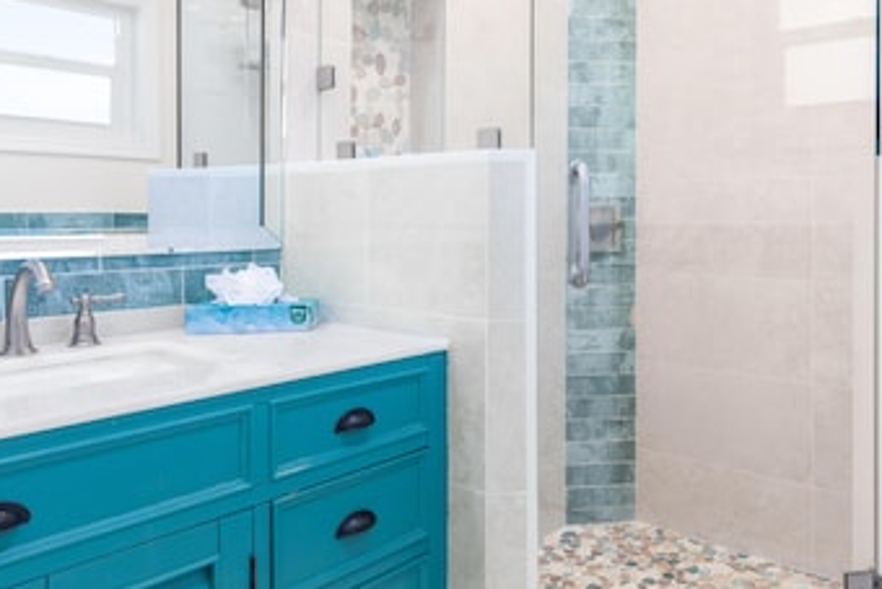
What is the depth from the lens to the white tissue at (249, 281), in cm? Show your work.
Edge pixels: (207, 290), (280, 278)
Physical size across the line of sight ~ 16.3 cm
Apparent size = sqrt((280 - 207)**2 + (290 - 278)**2) = 74 px
Focal length ~ 800 px
Depth = focal length * physical size / apparent size = 800 * 16.3 / 74 = 176.2 cm
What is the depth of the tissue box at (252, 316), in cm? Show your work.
Edge pixels: (183, 319), (319, 316)
Physical size across the line of sight ~ 28.9 cm
Apparent size = sqrt((319 - 183)**2 + (319 - 316)**2) = 136 px
Depth = focal length * physical size / apparent size = 800 * 28.9 / 136 = 170.0 cm
